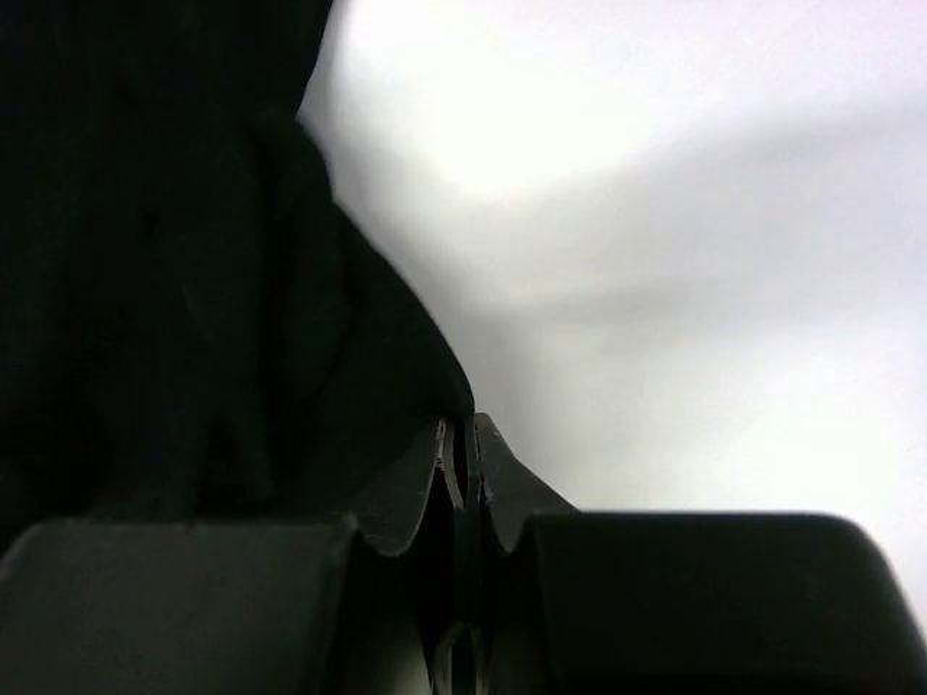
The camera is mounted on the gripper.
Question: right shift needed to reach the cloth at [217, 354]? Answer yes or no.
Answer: No

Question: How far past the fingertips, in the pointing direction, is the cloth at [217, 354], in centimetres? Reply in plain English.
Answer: The approach-axis offset between the TCP and the cloth at [217, 354] is 2.7 centimetres.

